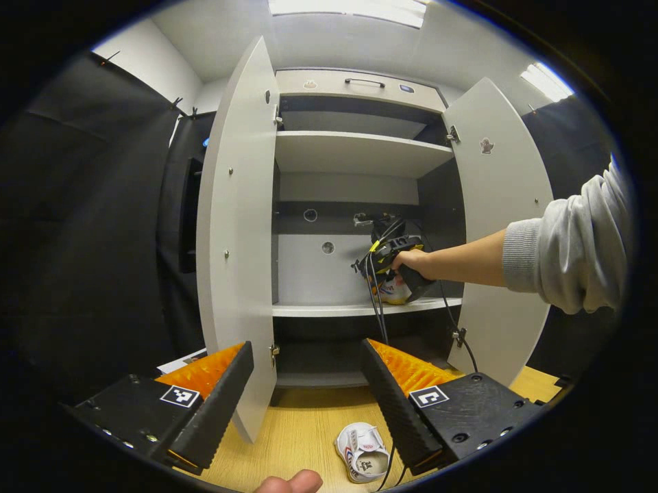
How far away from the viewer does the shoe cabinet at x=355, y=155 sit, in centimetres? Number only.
53.8

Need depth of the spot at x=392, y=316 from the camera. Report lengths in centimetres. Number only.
72.9

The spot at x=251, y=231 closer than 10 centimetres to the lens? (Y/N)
N

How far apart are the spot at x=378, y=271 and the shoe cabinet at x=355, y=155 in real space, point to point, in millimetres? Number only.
349

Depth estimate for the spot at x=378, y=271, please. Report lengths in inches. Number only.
17.8

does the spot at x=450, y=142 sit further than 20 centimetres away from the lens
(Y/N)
Y

